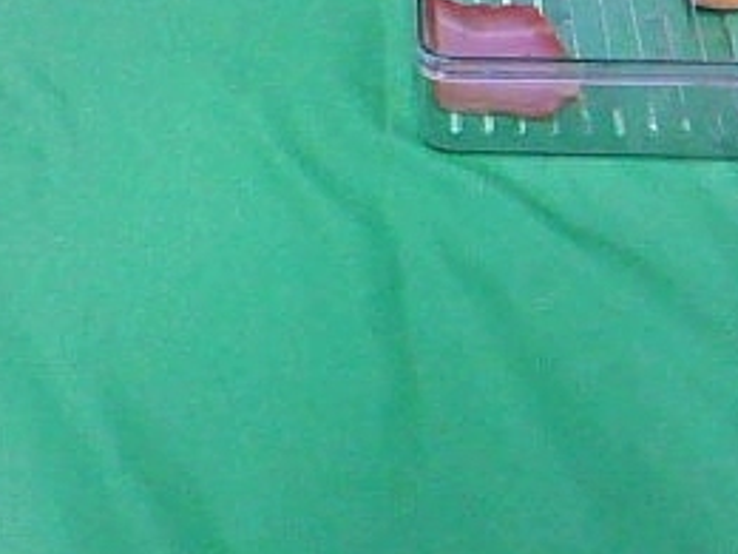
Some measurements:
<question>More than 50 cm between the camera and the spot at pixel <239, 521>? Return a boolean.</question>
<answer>False</answer>
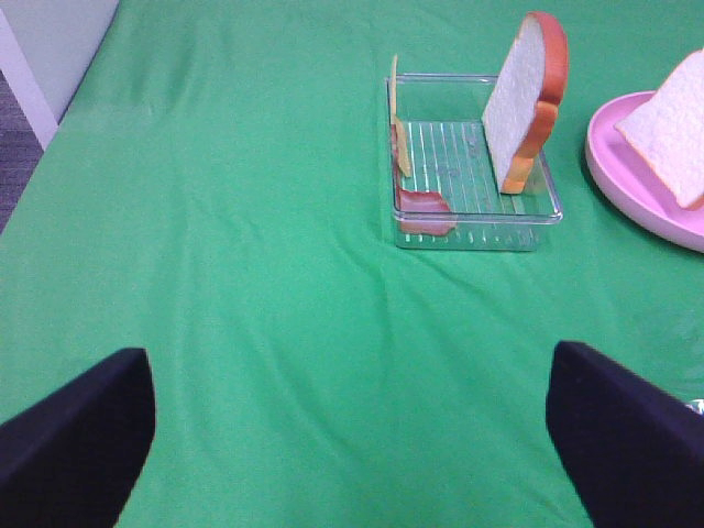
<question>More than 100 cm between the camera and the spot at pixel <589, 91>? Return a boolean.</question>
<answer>False</answer>
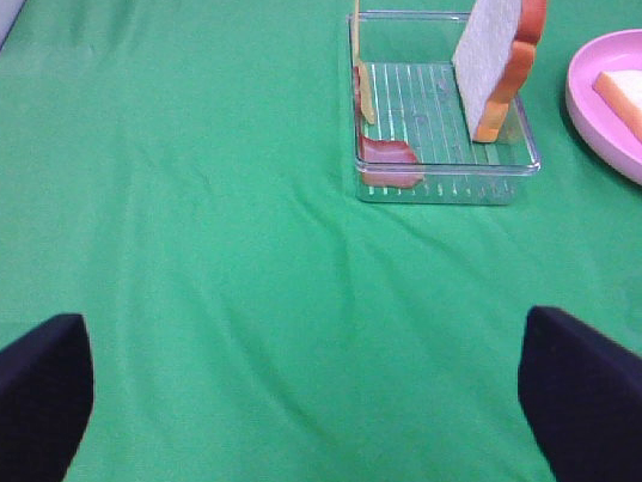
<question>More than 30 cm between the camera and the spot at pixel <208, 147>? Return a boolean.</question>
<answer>True</answer>
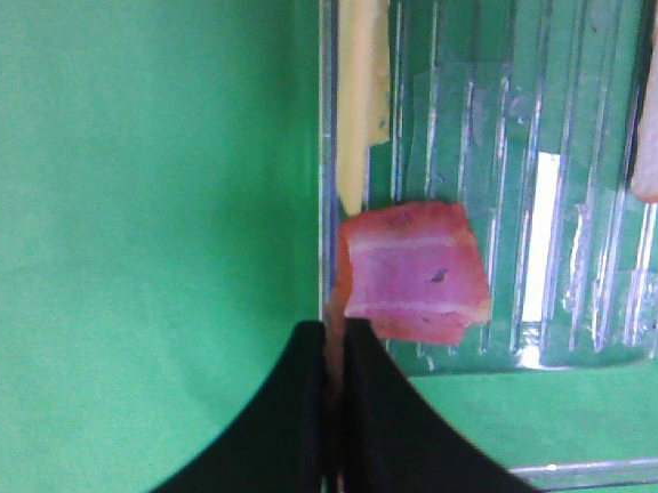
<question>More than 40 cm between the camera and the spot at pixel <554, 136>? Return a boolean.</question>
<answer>False</answer>
